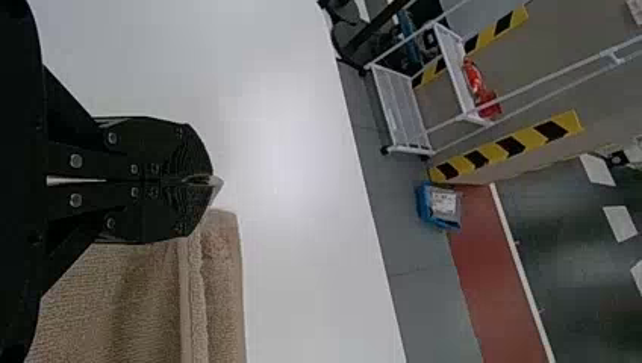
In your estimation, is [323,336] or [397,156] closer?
[323,336]

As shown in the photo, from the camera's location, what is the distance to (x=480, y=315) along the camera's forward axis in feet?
6.317

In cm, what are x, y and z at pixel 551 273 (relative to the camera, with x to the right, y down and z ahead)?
(201.0, 81.1, 282.9)

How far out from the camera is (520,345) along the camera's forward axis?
2098 mm

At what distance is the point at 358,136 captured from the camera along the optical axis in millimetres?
1752

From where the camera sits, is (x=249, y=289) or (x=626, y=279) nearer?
(x=249, y=289)

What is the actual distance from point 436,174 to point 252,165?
1889 millimetres

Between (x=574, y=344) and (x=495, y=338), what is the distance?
1279 millimetres

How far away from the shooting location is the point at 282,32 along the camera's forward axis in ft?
1.295

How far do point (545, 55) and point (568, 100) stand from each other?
0.848 ft

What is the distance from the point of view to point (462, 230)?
2.110m

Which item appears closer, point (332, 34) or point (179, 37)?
point (179, 37)

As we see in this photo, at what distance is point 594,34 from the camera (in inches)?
56.71

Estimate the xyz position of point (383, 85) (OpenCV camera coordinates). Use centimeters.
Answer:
(37.3, -56.4, 194.8)

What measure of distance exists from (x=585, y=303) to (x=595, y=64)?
8.989ft

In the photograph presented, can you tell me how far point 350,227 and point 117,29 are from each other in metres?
0.282

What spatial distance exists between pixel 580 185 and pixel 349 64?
441.6 centimetres

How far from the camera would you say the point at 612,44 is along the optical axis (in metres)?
1.394

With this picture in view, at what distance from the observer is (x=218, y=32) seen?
336 millimetres

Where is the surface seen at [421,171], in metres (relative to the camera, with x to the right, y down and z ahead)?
(0.620, -0.052, 2.024)

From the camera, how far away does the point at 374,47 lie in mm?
2093

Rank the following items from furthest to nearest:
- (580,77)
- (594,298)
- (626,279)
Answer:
(626,279) → (594,298) → (580,77)

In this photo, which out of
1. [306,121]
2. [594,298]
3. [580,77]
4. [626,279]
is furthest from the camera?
[626,279]
